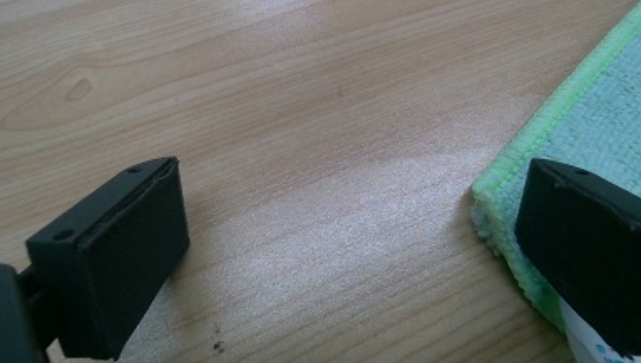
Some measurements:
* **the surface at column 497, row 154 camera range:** 0.106 m
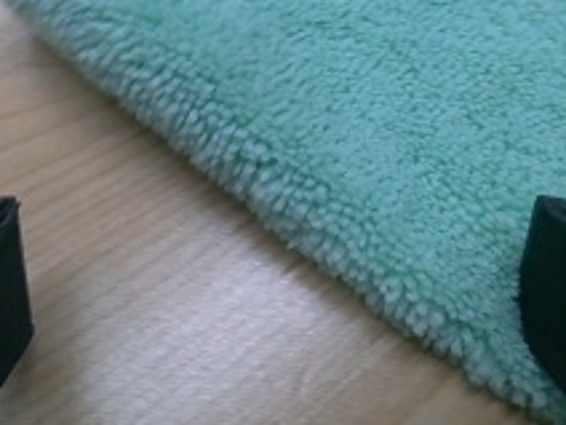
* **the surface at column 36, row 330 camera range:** 0.098 m
